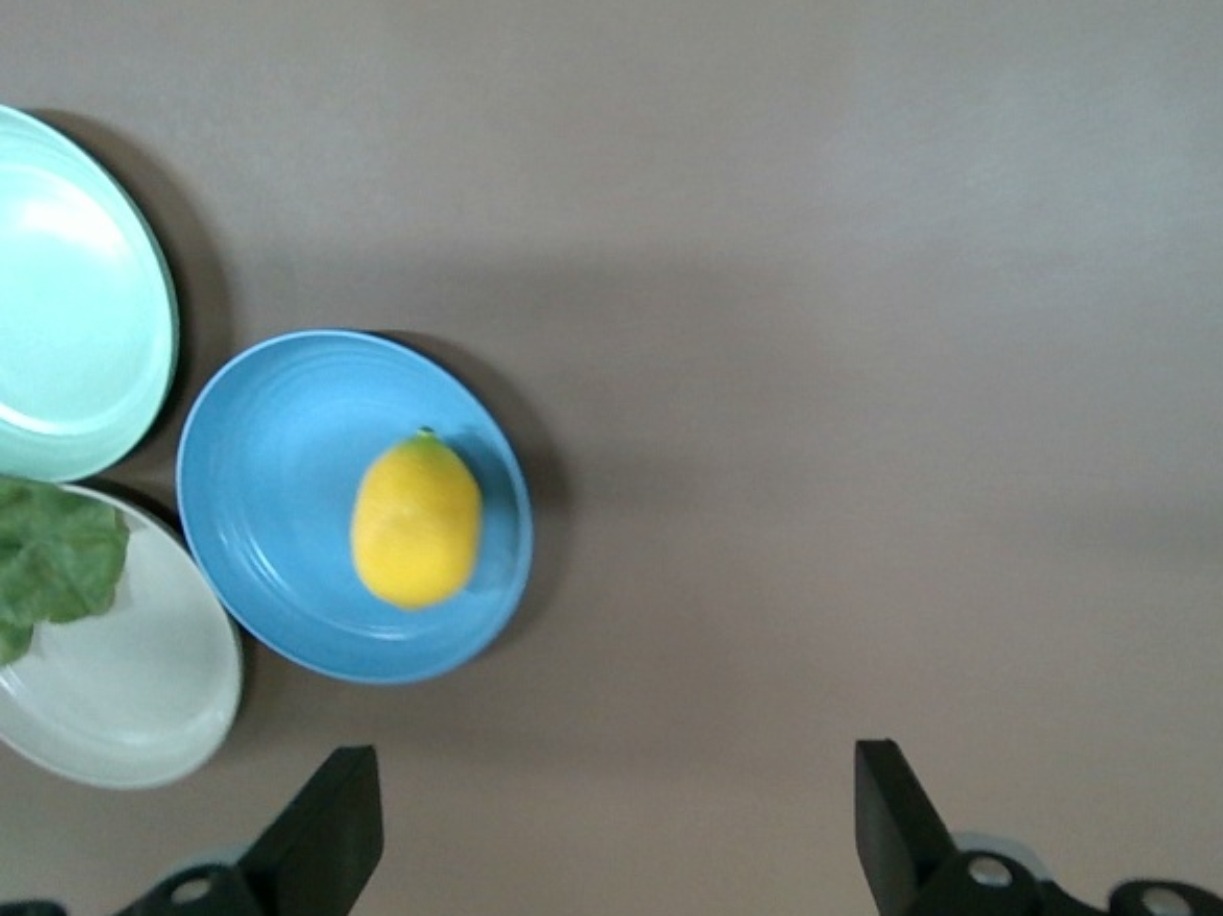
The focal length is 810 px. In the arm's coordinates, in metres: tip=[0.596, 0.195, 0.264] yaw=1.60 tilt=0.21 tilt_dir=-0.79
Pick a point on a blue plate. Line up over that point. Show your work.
Blue plate: pixel (289, 424)
Going straight down, the gripper lands at: (726, 443)
Error right in the image ≈ -0.239 m
Error up in the image ≈ 0.008 m
Image right, in the arm's axes = (cos(yaw), sin(yaw)) = (cos(1.60), sin(1.60)) = (-0.029, 1.000)
Image up, in the arm's axes = (-sin(yaw), cos(yaw)) = (-1.000, -0.029)
Move = error right · image right + error up · image up = -0.239 · (-0.029, 1.000) + 0.008 · (-1.000, -0.029) = (-0.001, -0.239) m
New position = tip + move = (0.596, 0.195) + (-0.001, -0.239) = (0.595, -0.044) m
Distance to move = √((-0.001)² + (-0.239)²) = 0.239 m
Lined up before the move (within 0.02 m)? 0.239 ≥ 0.02, so no
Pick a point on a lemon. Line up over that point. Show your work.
Lemon: pixel (420, 499)
Going straight down, the gripper lands at: (726, 443)
Error right in the image ≈ -0.143 m
Error up in the image ≈ -0.018 m
Image right, in the arm's axes = (cos(yaw), sin(yaw)) = (cos(1.60), sin(1.60)) = (-0.029, 1.000)
Image up, in the arm's axes = (-sin(yaw), cos(yaw)) = (-1.000, -0.029)
Move = error right · image right + error up · image up = -0.143 · (-0.029, 1.000) + (-0.018) · (-1.000, -0.029) = (0.022, -0.142) m
New position = tip + move = (0.596, 0.195) + (0.022, -0.142) = (0.618, 0.053) m
Distance to move = √(0.022² + (-0.142)²) = 0.144 m
Lined up before the move (within 0.02 m)? 0.144 ≥ 0.02, so no
